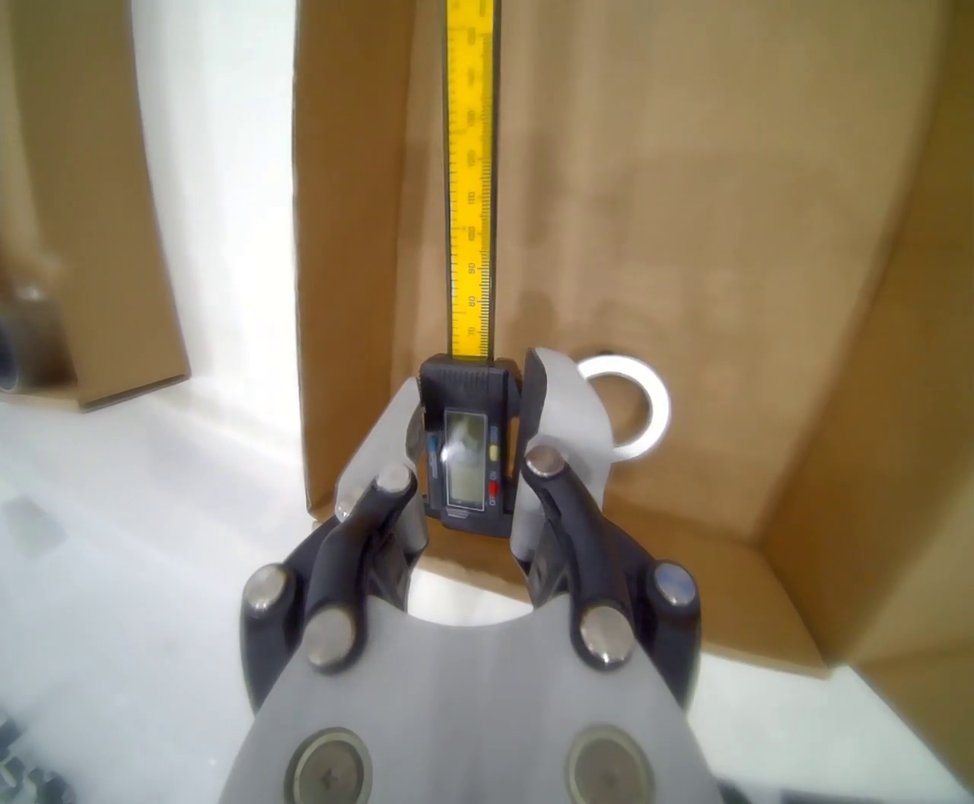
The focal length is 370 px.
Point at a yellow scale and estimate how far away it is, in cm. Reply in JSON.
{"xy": [472, 20], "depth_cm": 9.1}
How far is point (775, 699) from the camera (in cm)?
20.2
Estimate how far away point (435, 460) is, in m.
0.13
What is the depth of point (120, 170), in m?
0.18
